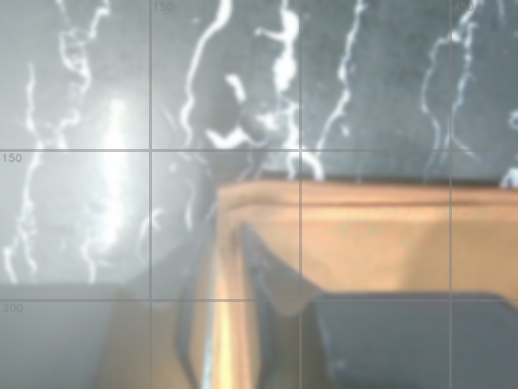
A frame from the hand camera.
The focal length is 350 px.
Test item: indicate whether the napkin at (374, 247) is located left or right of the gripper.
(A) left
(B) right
B
